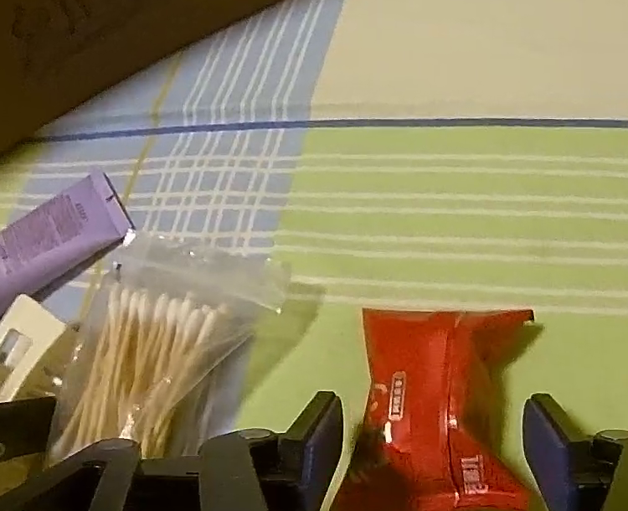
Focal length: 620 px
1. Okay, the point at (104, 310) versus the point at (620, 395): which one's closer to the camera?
the point at (620, 395)
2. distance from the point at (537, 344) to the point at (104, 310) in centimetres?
15.7 centimetres
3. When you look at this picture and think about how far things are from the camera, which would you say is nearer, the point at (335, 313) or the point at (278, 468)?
the point at (278, 468)
